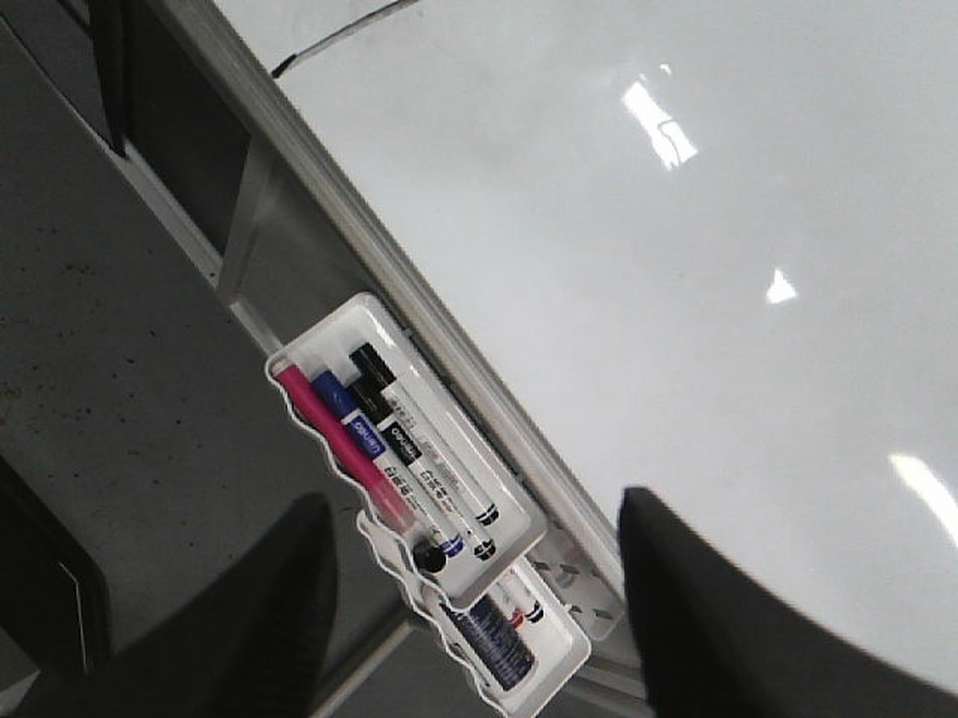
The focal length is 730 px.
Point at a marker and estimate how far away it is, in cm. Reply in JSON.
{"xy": [334, 395], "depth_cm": 45.8}
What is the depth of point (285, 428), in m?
1.117
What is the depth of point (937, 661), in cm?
30.7
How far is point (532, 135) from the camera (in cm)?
29.3
